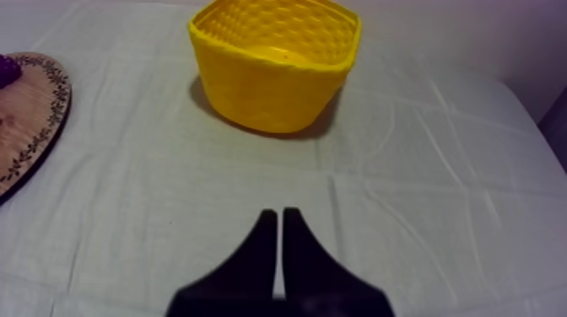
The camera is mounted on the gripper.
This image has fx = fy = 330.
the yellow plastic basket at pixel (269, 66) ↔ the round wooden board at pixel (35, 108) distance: 30 centimetres.
